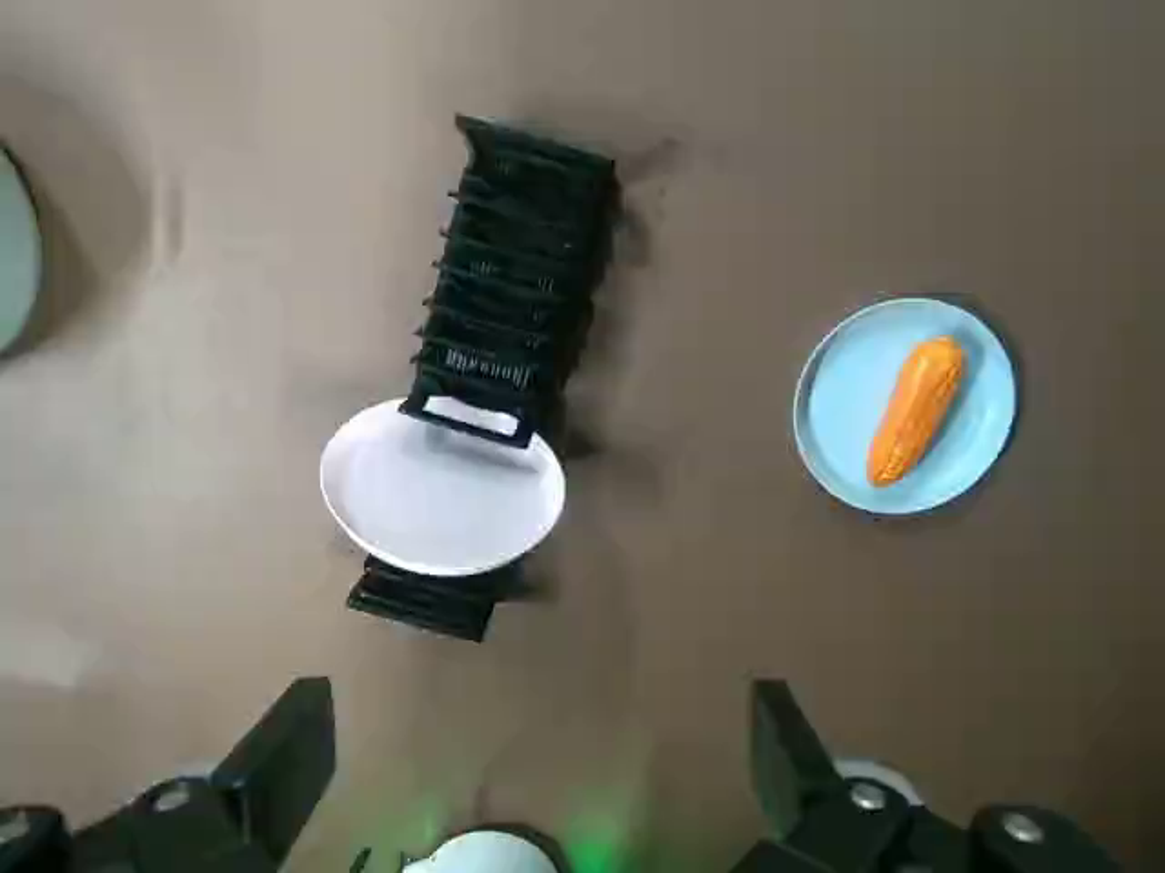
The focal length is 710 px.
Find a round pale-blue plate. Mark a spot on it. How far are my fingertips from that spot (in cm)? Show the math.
Where the fingertips would meet: at (546, 686), depth ≈ 15.6 cm
Round pale-blue plate: at (847, 381), depth ≈ 60.6 cm
Forward = object depth - fingertip depth = 60.6 - 15.6 = 45.0 cm
Right of the fingertips ≈ 23.5 cm
Down from the fingertips ≈ -10.5 cm
Total distance = √(forward² + right² + down²) = √(45.0² + 23.5² + (-10.5)²) = 51.8 cm
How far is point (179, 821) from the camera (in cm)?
9.1
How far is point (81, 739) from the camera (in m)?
0.71
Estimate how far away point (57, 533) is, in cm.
66.7
